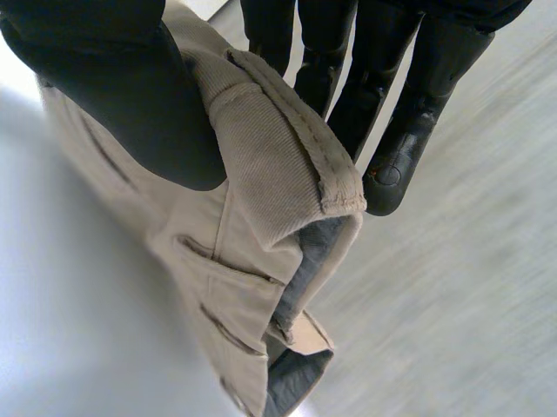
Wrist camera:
The image puts the spot at (463, 312) at a depth of 19.7 inches.
The range from the camera to the spot at (430, 227) is 21.4 inches.
The z-distance from the camera to the spot at (359, 343) is 21.5 inches.
The spot at (415, 324) appears at a camera distance of 20.5 inches.
The spot at (446, 327) lies at roughly 19.9 inches from the camera.
The spot at (430, 227) lies at a distance from the spot at (463, 312) of about 5.3 inches.
distance from the spot at (415, 324) to the spot at (372, 337) is roughly 2.8 inches
The spot at (369, 283) is at a depth of 22.1 inches.
